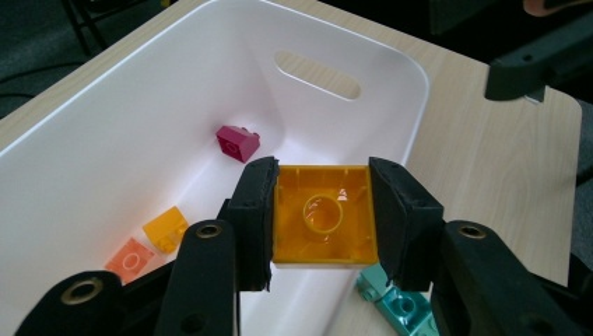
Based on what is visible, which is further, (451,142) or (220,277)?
(451,142)

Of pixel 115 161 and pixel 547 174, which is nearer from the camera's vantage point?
pixel 115 161

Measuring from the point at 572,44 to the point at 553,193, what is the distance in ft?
0.984

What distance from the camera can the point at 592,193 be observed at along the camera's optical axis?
3.512 feet

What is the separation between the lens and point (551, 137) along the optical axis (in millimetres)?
375

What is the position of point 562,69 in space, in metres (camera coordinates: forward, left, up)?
(0.115, -0.102, 0.038)

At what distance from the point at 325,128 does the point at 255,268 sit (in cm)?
24.4

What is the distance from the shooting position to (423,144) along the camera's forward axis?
35.9 cm

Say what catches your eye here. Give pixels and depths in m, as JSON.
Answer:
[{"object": "yellow-orange brick", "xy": [322, 223], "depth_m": 0.098}, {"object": "magenta brick", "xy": [235, 140], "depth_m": 0.303}]

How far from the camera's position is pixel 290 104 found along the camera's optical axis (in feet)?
1.016

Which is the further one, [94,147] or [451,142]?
[451,142]

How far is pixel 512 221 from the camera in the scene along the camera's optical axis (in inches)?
12.31

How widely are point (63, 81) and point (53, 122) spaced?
0.282 m

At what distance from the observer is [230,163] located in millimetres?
324

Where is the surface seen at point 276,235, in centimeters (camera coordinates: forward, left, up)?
(9.4, 0.6, -2.1)

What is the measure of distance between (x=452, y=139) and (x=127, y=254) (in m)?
0.363

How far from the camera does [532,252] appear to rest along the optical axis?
0.296 meters

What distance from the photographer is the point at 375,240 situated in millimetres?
91
